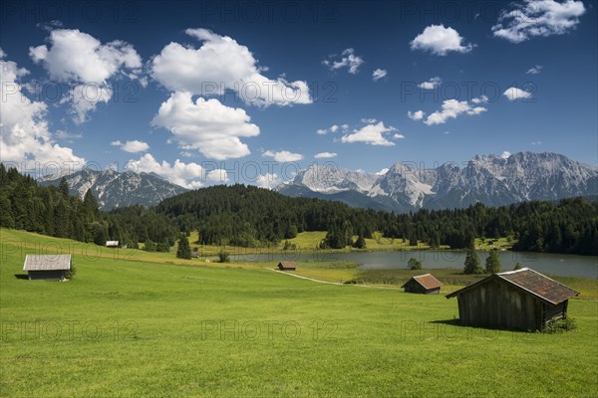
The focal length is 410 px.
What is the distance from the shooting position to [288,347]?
24.5 metres

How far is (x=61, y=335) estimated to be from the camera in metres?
29.0

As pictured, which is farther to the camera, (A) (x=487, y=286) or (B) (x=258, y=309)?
(B) (x=258, y=309)

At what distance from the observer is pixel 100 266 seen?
259ft

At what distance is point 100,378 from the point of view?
18.0m

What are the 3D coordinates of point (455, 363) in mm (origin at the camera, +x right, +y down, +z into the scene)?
(7861, 8260, 20312)

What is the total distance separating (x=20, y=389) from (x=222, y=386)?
8264mm

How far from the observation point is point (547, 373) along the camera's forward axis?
18.7m

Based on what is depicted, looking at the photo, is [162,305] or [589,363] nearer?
[589,363]

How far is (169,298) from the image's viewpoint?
5544cm

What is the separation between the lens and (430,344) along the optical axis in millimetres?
25719

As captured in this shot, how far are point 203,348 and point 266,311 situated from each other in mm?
20461

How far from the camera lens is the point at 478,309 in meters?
35.9

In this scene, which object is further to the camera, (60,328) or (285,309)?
(285,309)

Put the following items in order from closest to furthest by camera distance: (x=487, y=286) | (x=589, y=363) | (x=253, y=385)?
(x=253, y=385) < (x=589, y=363) < (x=487, y=286)

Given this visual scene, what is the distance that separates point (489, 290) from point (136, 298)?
43.6 m

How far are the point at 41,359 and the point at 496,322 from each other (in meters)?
33.2

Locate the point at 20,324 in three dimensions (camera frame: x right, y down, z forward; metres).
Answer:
(-22.83, 10.33, 33.25)

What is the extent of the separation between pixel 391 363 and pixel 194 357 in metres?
10.3

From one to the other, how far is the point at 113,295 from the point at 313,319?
3161cm

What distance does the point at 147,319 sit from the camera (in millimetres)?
37562

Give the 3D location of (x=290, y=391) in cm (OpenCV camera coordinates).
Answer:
(-34, 767, 1612)

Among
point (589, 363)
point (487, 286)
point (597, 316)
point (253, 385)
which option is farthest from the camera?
point (597, 316)
